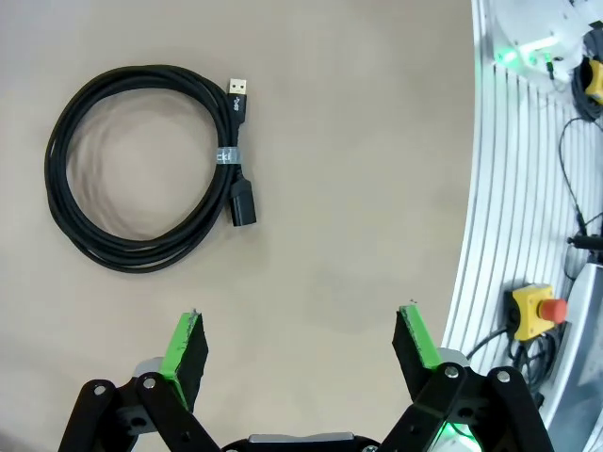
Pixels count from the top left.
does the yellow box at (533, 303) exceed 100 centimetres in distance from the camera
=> No
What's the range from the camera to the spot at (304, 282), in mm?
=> The camera is 262 millimetres from the spot at (304, 282).
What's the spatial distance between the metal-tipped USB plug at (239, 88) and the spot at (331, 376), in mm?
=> It's about 243 millimetres.
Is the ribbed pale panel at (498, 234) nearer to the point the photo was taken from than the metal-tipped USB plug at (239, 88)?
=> No
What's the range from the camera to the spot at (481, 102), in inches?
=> Approximately 18.0 inches.
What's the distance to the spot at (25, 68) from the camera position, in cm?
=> Roughly 19.5 centimetres.
